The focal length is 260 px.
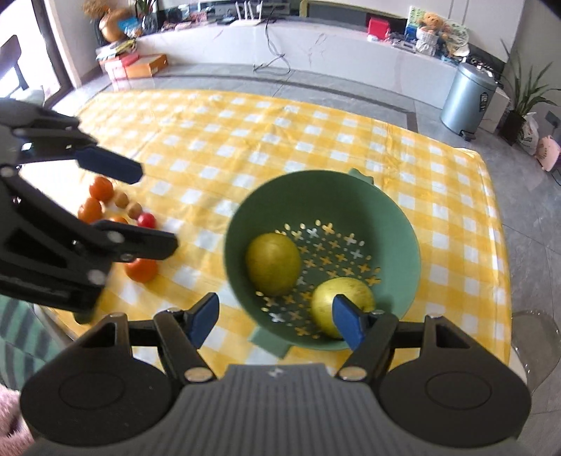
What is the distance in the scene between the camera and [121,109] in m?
0.566

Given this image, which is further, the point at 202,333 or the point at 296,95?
the point at 296,95

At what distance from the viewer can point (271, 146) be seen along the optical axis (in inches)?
17.46

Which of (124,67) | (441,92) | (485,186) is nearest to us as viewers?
(485,186)

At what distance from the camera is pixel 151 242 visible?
0.417 feet

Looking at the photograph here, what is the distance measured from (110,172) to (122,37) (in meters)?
2.545

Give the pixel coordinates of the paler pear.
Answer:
(328, 303)

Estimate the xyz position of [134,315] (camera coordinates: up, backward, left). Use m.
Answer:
(-0.100, -0.287, 0.180)

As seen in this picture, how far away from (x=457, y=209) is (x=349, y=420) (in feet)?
1.456

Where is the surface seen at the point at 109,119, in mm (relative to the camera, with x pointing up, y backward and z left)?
(309, -546, 442)

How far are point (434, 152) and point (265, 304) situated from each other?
440 mm

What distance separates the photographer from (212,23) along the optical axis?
4.701 ft

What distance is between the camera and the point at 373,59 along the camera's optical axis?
49.19 inches

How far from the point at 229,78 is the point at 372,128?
1.351 metres

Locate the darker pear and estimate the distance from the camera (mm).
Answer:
(272, 268), 261 mm

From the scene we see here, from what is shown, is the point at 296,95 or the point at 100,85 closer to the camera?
the point at 296,95

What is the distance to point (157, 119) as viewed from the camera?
1.692 ft

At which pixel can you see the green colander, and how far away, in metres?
(403,239), 0.262 metres

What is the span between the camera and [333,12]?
1.273 metres

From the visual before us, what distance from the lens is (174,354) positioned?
64 mm
